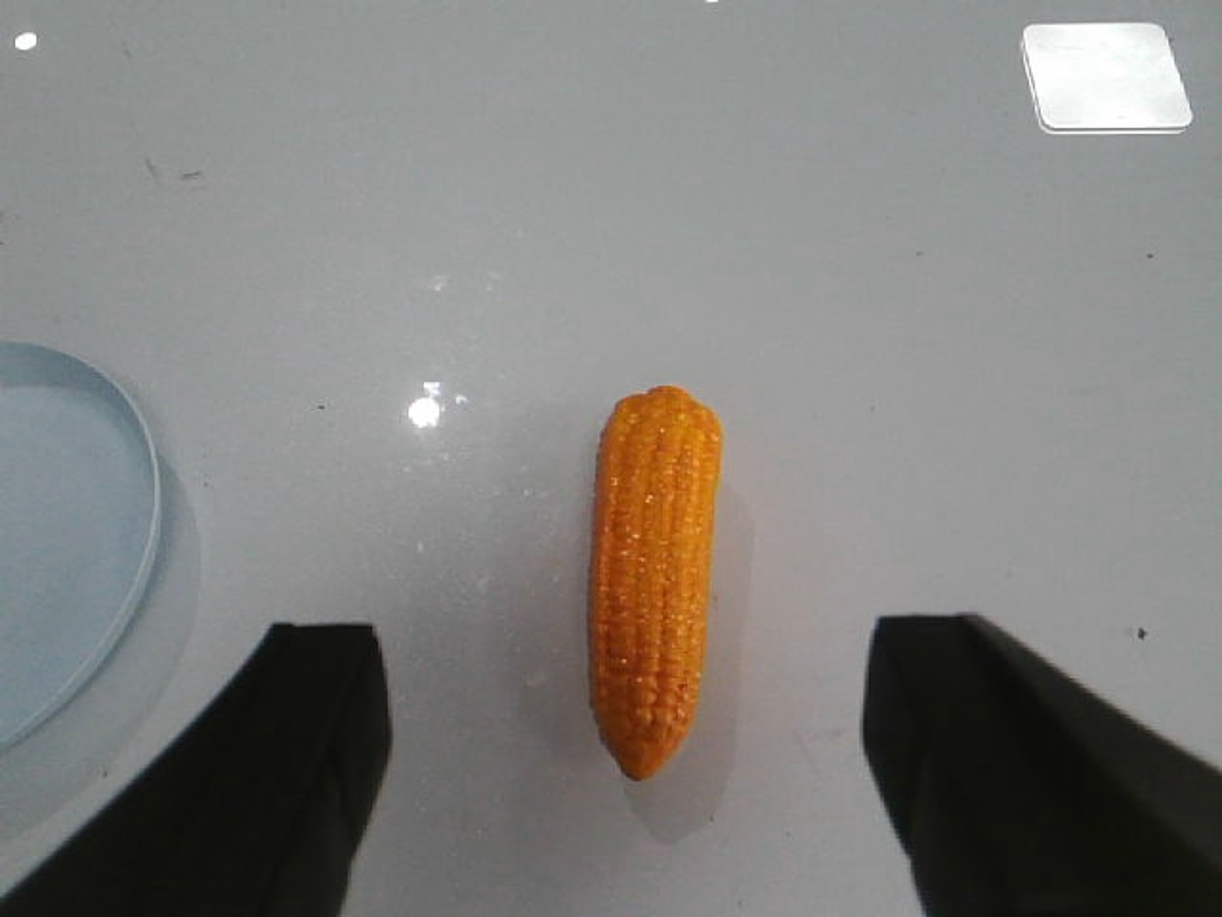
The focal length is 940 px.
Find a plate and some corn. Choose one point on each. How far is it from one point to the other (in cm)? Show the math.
Plate: at (79, 457), depth ≈ 39.5 cm
Corn: at (659, 449), depth ≈ 33.5 cm
Difference in the image plane ≈ 23.8 cm
Depth difference = 39.5 − 33.5 = 6.0 cm
Straight-line distance = √(difference in the image plane² + depth difference²) = √(23.8² + 6.0²) = 24.5 cm
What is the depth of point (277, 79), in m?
0.499
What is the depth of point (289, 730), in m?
0.091
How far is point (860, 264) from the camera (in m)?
0.423
